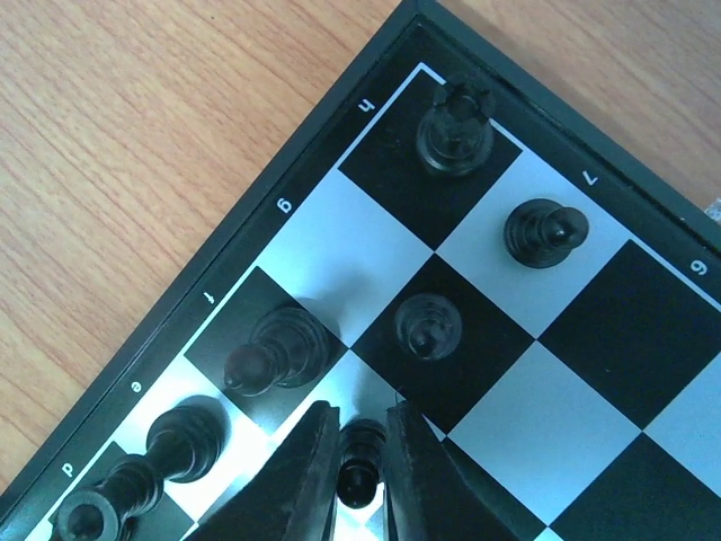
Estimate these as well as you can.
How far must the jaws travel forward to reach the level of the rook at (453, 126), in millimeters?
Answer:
12
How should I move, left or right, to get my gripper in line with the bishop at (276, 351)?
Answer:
left
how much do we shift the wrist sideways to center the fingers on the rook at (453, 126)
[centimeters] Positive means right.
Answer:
1.5
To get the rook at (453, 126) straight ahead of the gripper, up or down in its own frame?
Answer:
up
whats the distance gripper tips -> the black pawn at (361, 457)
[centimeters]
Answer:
0.6
